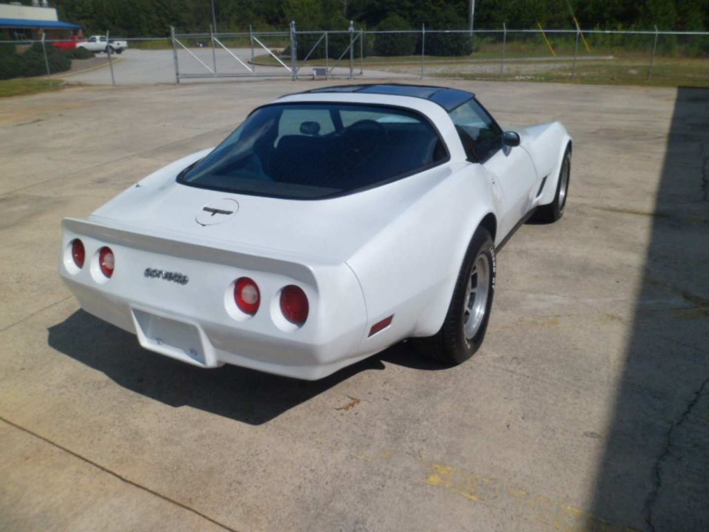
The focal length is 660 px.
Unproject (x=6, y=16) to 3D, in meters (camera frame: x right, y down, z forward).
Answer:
(-31.45, -22.55, 59.34)

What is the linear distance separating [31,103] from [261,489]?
16544 millimetres

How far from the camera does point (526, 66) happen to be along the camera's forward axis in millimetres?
28266

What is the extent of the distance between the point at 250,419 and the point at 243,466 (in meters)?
0.36

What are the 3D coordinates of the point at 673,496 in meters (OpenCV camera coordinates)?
(1.25, 0.90, 2.58)

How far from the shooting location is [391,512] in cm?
254

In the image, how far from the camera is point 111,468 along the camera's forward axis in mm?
2838

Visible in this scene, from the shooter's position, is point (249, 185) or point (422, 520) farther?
point (249, 185)

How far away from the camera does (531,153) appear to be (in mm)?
4906

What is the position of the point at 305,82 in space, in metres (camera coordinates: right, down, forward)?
(-1.70, -6.37, 22.73)

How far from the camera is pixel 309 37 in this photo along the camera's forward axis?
40.3 m

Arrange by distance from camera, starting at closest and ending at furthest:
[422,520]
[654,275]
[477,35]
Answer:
1. [422,520]
2. [654,275]
3. [477,35]

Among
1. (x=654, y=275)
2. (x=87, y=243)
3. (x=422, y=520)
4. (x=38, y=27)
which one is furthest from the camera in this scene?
(x=38, y=27)

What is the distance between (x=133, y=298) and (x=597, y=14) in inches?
1872

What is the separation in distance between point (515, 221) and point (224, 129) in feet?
26.1

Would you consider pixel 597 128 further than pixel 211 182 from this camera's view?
Yes

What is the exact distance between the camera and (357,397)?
3.33 meters

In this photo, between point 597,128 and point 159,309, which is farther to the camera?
point 597,128

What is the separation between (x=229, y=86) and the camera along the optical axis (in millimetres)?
20969

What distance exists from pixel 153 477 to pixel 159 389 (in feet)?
2.38

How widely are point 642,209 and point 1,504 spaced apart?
19.4ft

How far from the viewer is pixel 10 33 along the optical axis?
177ft

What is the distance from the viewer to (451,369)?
11.6 feet
